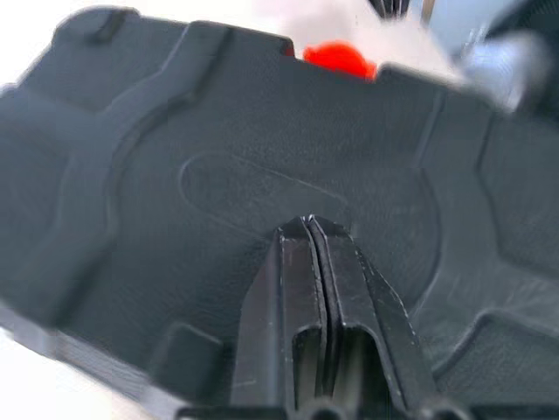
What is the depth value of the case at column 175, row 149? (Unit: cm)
11.4 cm
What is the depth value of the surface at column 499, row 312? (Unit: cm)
9.4 cm
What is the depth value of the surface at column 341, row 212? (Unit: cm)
10.8 cm
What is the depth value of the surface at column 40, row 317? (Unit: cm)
9.6 cm
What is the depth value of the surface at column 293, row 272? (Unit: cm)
6.9 cm
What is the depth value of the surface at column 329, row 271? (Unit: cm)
7.1 cm
